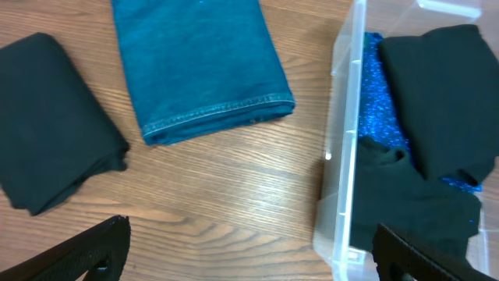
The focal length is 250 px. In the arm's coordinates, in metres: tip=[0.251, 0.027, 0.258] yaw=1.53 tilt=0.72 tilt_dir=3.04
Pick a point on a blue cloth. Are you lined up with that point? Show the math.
Blue cloth: pixel (208, 87)
Spot straight below the gripper: (237, 215)
Error right in the picture ≈ -0.043 m
Error up in the picture ≈ 0.163 m
Picture right, in the arm's axes = (cos(yaw), sin(yaw)) = (cos(1.53), sin(1.53)) = (0.041, 0.999)
Picture up, in the arm's axes = (-sin(yaw), cos(yaw)) = (-0.999, 0.041)
Move = error right × picture right + error up × picture up = -0.043 × (0.041, 0.999) + 0.163 × (-0.999, 0.041) = (-0.165, -0.036) m
Goal = tip + move = (0.251, 0.027) + (-0.165, -0.036) = (0.086, -0.009) m
Distance to move = √((-0.165)² + (-0.036)²) = 0.169 m
Lined up (within 0.02 m)? 0.169 ≥ 0.02, so no
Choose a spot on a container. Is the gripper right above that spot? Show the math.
Container: pixel (394, 18)
Spot straight below the gripper: (237, 215)
Error right in the picture ≈ 0.219 m
Error up in the picture ≈ 0.278 m
Picture right, in the arm's axes = (cos(yaw), sin(yaw)) = (cos(1.53), sin(1.53)) = (0.041, 0.999)
Picture up, in the arm's axes = (-sin(yaw), cos(yaw)) = (-0.999, 0.041)
Move = error right × picture right + error up × picture up = 0.219 × (0.041, 0.999) + 0.278 × (-0.999, 0.041) = (-0.269, 0.230) m
Goal = tip + move = (0.251, 0.027) + (-0.269, 0.230) = (-0.018, 0.257) m
Distance to move = √((-0.269)² + 0.230²) = 0.354 m
Lined up (within 0.02 m)? 0.354 ≥ 0.02, so no
